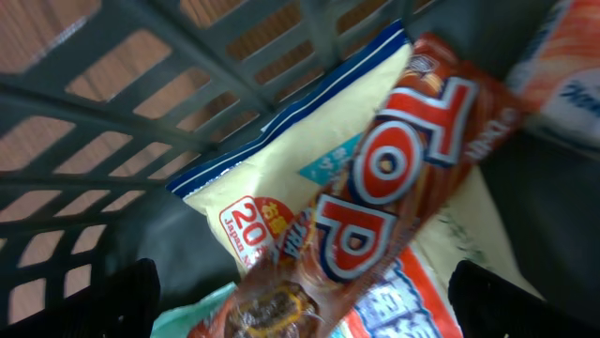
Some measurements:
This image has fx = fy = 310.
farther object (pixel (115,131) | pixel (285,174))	pixel (285,174)
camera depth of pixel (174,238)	17.1 centimetres
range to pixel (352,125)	13.3 centimetres
